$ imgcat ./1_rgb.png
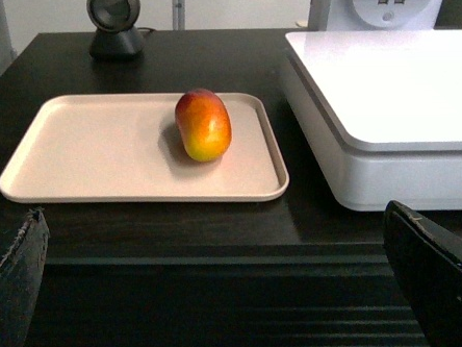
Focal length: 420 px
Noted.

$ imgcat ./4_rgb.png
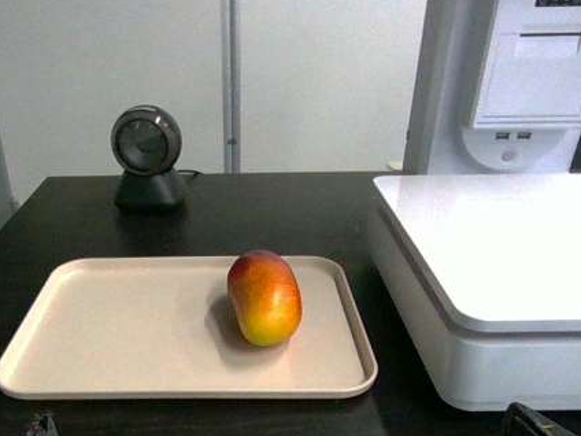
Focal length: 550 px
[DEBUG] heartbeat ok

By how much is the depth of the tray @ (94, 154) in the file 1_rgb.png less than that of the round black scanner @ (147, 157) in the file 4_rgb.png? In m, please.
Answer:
0.23 meters.
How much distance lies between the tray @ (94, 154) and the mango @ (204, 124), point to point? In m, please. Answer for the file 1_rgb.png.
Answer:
0.14 meters.
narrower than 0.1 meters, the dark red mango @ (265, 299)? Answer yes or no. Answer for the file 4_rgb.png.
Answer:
Yes.
